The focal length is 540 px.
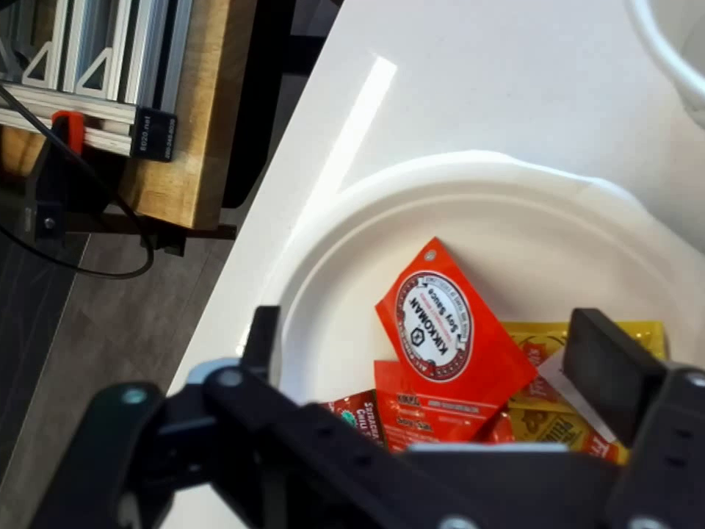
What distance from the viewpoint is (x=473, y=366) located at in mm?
201

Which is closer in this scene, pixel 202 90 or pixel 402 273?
pixel 402 273

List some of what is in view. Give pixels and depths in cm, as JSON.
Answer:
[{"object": "white paper plate", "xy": [495, 168], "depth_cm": 21.5}, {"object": "top red sachet", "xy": [446, 330], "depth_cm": 21.7}]

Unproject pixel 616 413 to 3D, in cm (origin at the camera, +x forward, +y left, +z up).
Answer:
(13.7, -6.5, -3.7)

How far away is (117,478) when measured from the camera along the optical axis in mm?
84

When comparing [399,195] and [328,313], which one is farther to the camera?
[328,313]

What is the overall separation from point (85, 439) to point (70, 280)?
1910 millimetres

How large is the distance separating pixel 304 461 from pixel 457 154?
6.55 inches

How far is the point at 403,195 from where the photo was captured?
0.236 m

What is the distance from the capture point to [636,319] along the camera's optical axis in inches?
8.24

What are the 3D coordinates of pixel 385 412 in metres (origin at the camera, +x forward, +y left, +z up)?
(0.254, -0.015, -0.069)

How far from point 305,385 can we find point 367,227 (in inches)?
3.60

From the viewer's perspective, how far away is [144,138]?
393 mm

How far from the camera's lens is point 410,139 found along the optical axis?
0.251m

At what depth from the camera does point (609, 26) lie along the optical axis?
0.697 feet

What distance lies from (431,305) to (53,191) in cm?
33.0

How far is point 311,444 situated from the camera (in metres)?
0.087

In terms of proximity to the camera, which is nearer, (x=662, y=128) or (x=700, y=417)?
(x=700, y=417)
